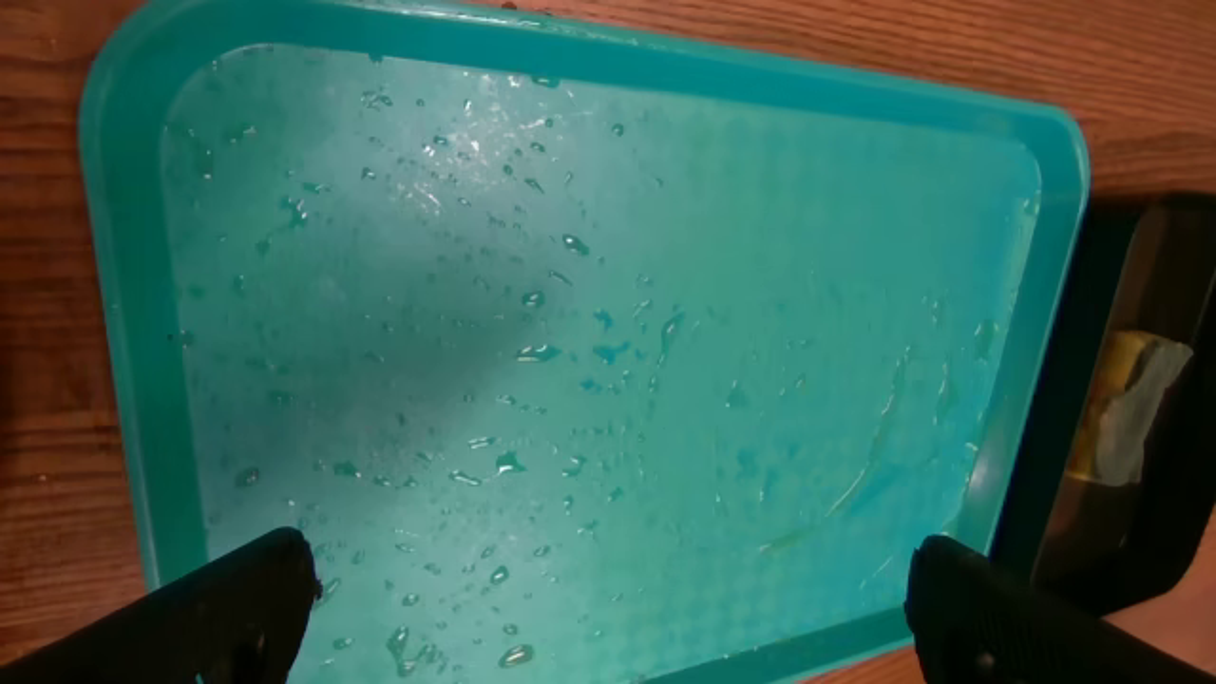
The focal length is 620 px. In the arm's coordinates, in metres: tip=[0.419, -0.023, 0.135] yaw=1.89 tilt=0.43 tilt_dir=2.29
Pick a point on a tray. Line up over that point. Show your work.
Tray: pixel (580, 293)
Spot straight below the gripper: (453, 331)
Error right in the image ≈ 0.048 m
Error up in the image ≈ 0.011 m
Image right, in the arm's axes = (cos(yaw), sin(yaw)) = (cos(1.89), sin(1.89)) = (-0.314, 0.949)
Image up, in the arm's axes = (-sin(yaw), cos(yaw)) = (-0.949, -0.314)
Move = error right × image right + error up × image up = 0.048 × (-0.314, 0.949) + 0.011 × (-0.949, -0.314) = (-0.026, 0.042) m
Target = tip + move = (0.419, -0.023) + (-0.026, 0.042) = (0.393, 0.019) m
Distance to move = √((-0.026)² + 0.042²) = 0.049 m
Lined up to begin with (within 0.02 m)? 0.049 ≥ 0.02, so no
